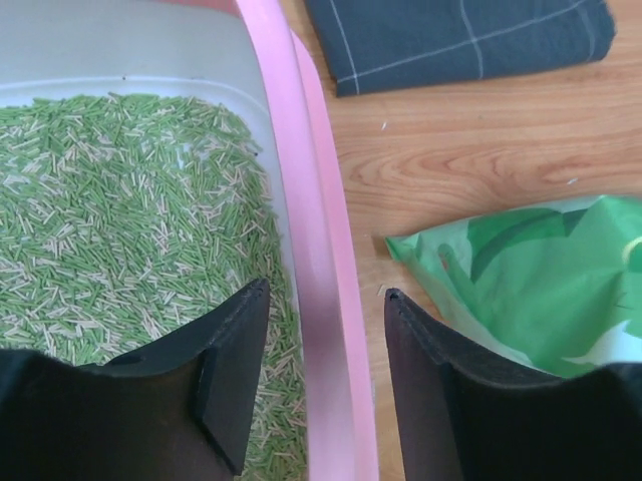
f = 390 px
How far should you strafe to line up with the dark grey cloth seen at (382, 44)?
Roughly 3.6 centimetres to the right.
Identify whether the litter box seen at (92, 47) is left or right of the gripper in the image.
Left for the litter box.
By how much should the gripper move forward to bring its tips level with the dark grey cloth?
About 21.1 centimetres.
